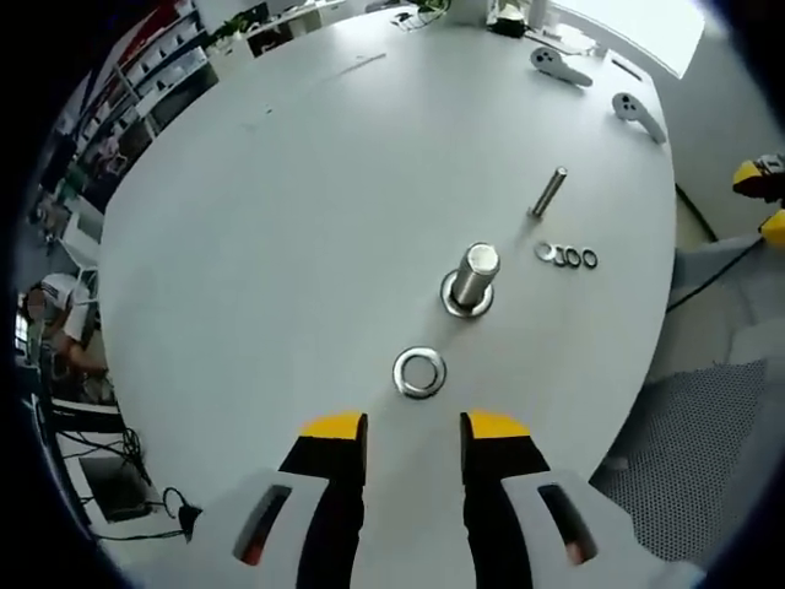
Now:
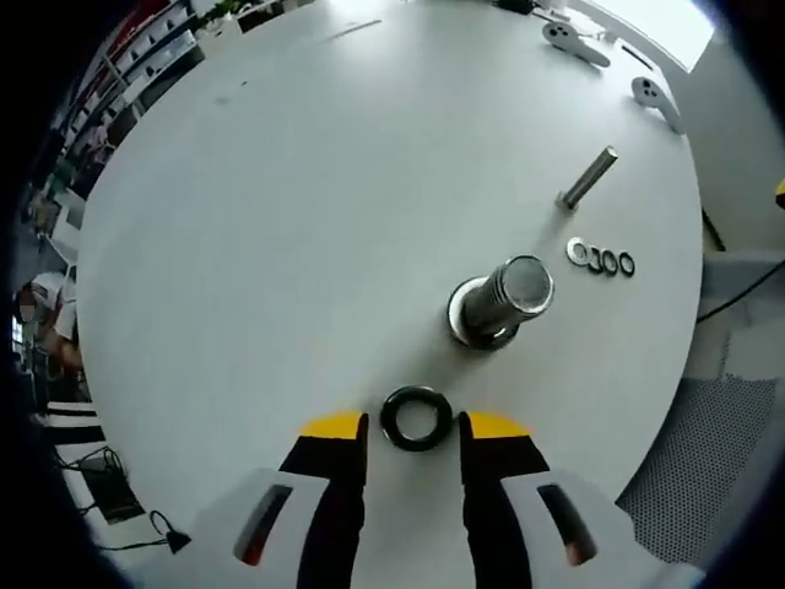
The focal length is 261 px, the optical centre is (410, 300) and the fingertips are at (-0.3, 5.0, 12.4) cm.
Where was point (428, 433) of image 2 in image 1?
[430, 384]
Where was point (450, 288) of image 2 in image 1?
[441, 278]
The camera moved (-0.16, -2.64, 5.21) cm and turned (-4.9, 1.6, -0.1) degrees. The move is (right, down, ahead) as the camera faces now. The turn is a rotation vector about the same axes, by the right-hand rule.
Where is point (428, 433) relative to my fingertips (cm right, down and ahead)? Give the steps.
Match in image 1: (430, 384)
Lens distortion: too large to triangulate
Estimated depth ≈ 12.4 cm
Right of the camera ≈ 1.0 cm
Down from the camera ≈ 7.0 cm
Offset = (right, down, depth) - fingertips = (1.0, 7.0, 12.4) - (-0.3, 5.0, 12.4) = (1.3, 2.0, 0.0) cm
Would the fingertips close on that exact spot? no
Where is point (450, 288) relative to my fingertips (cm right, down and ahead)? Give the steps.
Match in image 1: (441, 278)
Lens distortion: small
With the camera's turn undone = (441, 278) rotated by (4.9, -1.6, 0.1) degrees = (434, 255)
Shift in y = 255 - 288 = -33 px
Pixels from centre = 255 - 300 = -45 px
Depth = (focal length · move down - pixels from centre · move ahead) / shift = (261 · (-2.64) - (-45) · 5.21) / (-33) = (-689.04 - (-234.45)) / (-33) = -454.59 / (-33) = 13.8 cm
Right of the camera = (x - centre x) · depth / focal length = (450 - 410) · 13.8 / 261 = 2.1 cm
Down from the camera = (y - centre y) · depth / focal length = (288 - 300) · 13.8 / 261 = -0.6 cm
Offset = (right, down, depth) - fingertips = (2.1, -0.6, 13.8) - (-0.3, 5.0, 12.4) = (2.4, -5.6, 1.4) cm
Would the fingertips close on that exact spot? no
